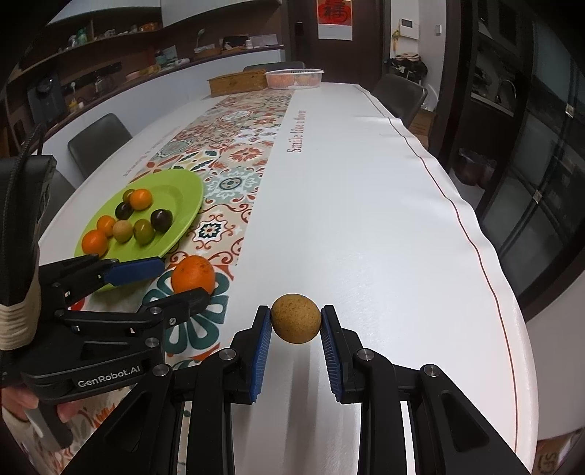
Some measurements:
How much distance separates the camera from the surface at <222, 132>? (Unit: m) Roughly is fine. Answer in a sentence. The surface at <222, 132> has a depth from the camera of 0.44 m.
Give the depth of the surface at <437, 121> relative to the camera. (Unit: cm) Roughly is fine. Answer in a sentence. Along the camera's viewing axis, the surface at <437, 121> is 135 cm out.
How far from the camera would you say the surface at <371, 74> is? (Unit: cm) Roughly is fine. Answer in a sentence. The depth of the surface at <371, 74> is 167 cm.
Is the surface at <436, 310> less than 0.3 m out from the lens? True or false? True.
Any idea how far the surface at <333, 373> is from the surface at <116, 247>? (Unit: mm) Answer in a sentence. The estimated distance from the surface at <116, 247> to the surface at <333, 373> is 292 mm.
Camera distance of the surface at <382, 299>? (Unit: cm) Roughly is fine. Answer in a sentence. The z-distance from the camera to the surface at <382, 299> is 18 cm.
